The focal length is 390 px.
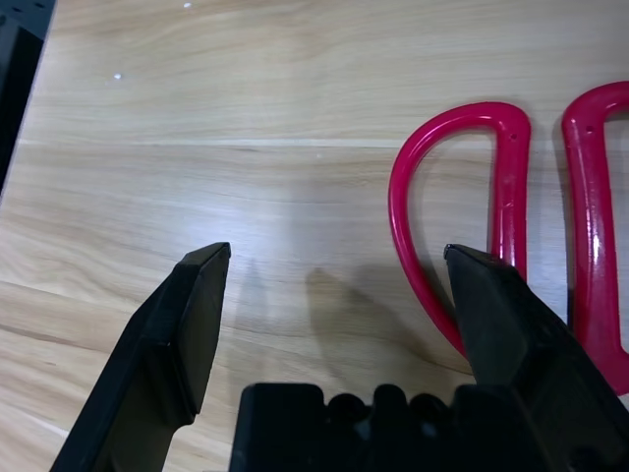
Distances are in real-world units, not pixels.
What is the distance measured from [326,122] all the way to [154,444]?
0.117 m

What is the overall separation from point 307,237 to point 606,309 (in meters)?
0.091

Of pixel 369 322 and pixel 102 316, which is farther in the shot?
pixel 102 316

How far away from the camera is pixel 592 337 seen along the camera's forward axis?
10.0 centimetres

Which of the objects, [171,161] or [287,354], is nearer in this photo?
[287,354]

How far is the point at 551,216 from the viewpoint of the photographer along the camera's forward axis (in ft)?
0.368

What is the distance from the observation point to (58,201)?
0.659ft

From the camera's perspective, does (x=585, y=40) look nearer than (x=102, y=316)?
Yes

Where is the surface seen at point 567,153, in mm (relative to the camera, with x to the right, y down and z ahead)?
(74, -24, 111)

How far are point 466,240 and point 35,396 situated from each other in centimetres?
19.8

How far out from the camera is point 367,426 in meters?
0.059

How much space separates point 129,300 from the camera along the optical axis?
16.8 centimetres

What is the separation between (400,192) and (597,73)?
0.067 metres

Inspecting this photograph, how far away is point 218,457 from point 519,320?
0.370 ft

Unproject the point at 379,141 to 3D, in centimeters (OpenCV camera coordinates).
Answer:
(2.4, -3.4, 13.8)

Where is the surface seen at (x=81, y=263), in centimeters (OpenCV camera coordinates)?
(-11.1, 1.3, 18.5)

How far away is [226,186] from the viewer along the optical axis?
16.1 centimetres

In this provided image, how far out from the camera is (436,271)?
0.122m

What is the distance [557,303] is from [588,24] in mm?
86

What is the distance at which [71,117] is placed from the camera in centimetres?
21.0

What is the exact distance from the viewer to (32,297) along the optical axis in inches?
7.61
